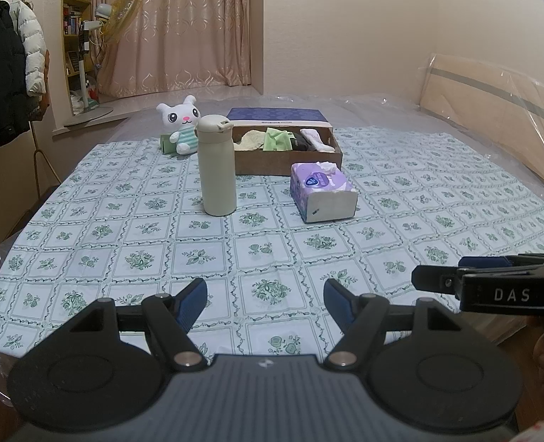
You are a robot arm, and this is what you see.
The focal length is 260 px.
[INFO] foreground pick, the purple tissue pack at (323, 191) vs the blue box lid at (276, 115): purple tissue pack
[INFO] depth to the tall cream flask at (216, 164) (centimetres): 44.7
[INFO] distant one of the floral cloth at (237, 242), the white plush bunny at (179, 127): white plush bunny
[INFO] direct distance the purple tissue pack at (323, 191)–the blue box lid at (276, 115) (centimetres): 54.7
[INFO] est. distance the white plush bunny at (179, 127) to the surface at (288, 72) (centimetres): 104.6
[INFO] camera range to the surface at (304, 245) (centimetres): 43.2
[INFO] sensor-to-surface at (127, 248) distance (centimetres): 40.8
